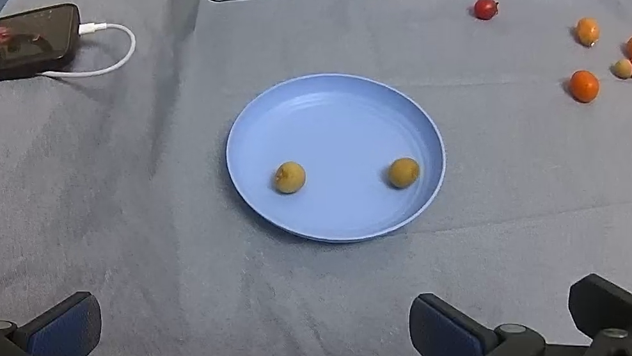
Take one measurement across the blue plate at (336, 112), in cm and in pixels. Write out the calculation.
Actual size ≈ 19.8 cm
Edges: (225, 158), (445, 158)
Size in pixels = 445 - 225 = 220 px
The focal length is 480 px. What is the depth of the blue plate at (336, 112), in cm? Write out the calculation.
Depth = focal length × actual size / size in pixels = 480 × 19.8 / 220 = 43.2 cm
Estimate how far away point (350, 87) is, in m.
0.476
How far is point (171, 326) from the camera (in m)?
0.331
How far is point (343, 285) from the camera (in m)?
0.364
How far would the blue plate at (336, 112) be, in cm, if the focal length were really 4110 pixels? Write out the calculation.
Depth = focal length × actual size / size in pixels = 4110 × 19.8 / 220 = 369.9 cm
